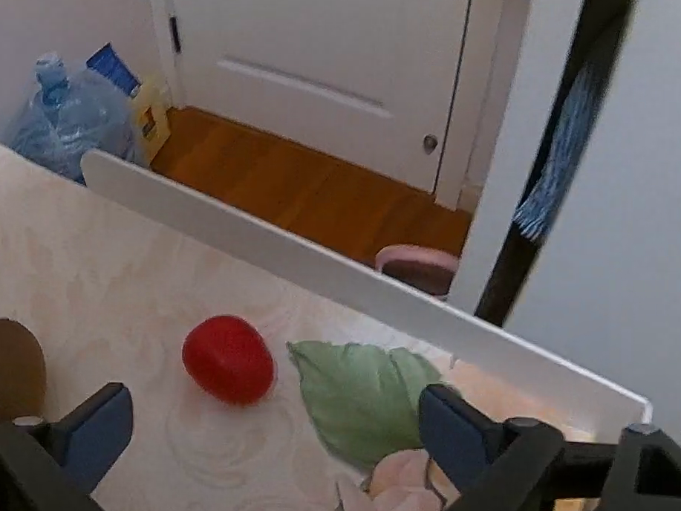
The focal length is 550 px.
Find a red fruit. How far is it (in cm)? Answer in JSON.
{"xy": [225, 353], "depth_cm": 19.9}
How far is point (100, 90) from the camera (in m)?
1.008
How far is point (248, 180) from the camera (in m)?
1.399
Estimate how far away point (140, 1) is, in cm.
132.8
